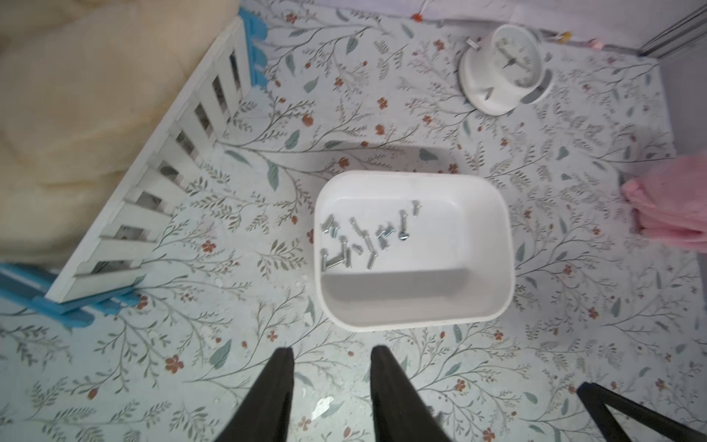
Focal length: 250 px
Operator: Along the approach direction, how far is the storage box at 413,318 past the fingertips (centimeters)?
Robot: 14.2
Operator: Give the lateral move that would center the gripper on the dozen screws at 363,241. Measure in centimeters. Use signs: + is right.
Robot: +3.5
Operator: How far must I push the gripper forward so the fingertips line up with the dozen screws at 363,241 (centimeters)?
Robot: 22.3
